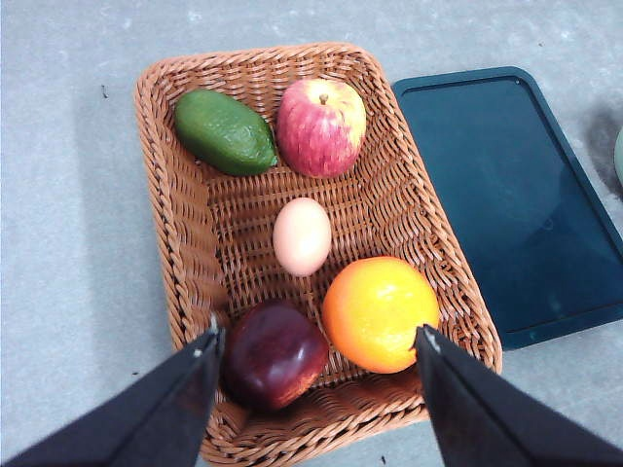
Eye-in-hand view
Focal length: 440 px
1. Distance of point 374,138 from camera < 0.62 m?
yes
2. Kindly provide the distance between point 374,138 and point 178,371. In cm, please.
30.2
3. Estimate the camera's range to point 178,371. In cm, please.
9.8
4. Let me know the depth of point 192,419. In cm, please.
10.1
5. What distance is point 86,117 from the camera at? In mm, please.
388
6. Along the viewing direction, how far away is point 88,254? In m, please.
0.340
